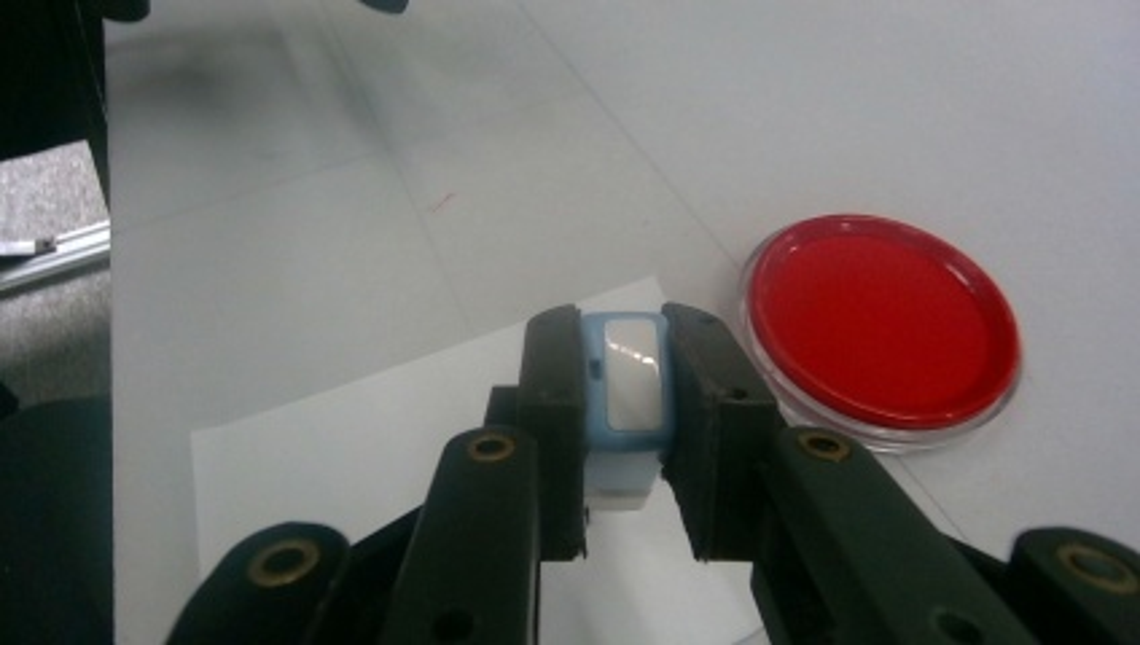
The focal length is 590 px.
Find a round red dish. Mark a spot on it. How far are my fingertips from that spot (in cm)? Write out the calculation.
Where the fingertips would meet: at (614, 366), depth ≈ 11.2 cm
Round red dish: at (880, 315), depth ≈ 17.2 cm
Forward = object depth - fingertip depth = 17.2 - 11.2 = 6.0 cm
Right of the fingertips ≈ 8.4 cm
Down from the fingertips ≈ -1.1 cm
Straight-line distance = sqrt(forward^2 + right^2 + down^2) = sqrt(6.0^2 + 8.4^2 + (-1.1)^2) = 10.4 cm
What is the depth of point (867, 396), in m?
0.156
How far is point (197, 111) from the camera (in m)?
0.255
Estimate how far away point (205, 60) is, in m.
0.276
